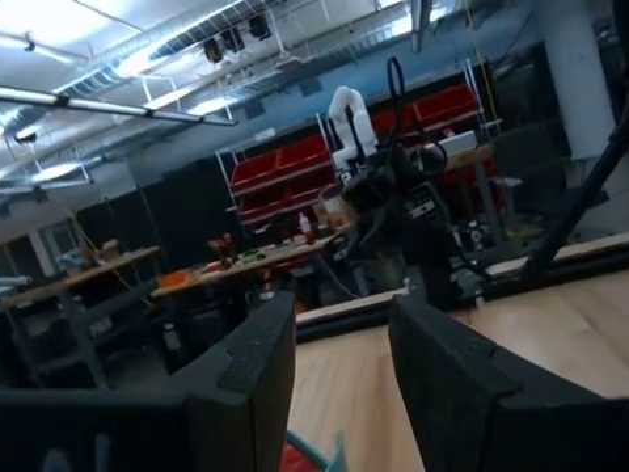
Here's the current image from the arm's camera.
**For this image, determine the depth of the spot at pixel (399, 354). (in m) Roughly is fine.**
0.10 metres

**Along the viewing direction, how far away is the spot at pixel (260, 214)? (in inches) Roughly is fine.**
151 inches

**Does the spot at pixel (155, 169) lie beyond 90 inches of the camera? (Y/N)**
Y

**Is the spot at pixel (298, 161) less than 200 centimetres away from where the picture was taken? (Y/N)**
N

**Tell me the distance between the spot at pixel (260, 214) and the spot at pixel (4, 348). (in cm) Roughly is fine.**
256 centimetres

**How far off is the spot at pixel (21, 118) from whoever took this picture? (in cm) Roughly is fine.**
407 centimetres

